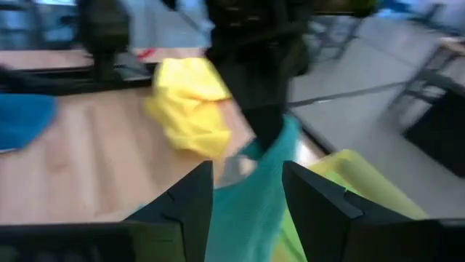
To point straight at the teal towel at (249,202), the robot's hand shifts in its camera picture down.
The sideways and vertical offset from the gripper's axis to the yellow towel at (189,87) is 103 millimetres left and 38 millimetres down.
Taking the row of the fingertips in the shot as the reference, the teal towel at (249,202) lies below it.
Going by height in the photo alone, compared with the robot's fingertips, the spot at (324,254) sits lower.
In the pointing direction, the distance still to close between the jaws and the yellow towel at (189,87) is 424 millimetres.
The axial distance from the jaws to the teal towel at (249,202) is 32 millimetres.
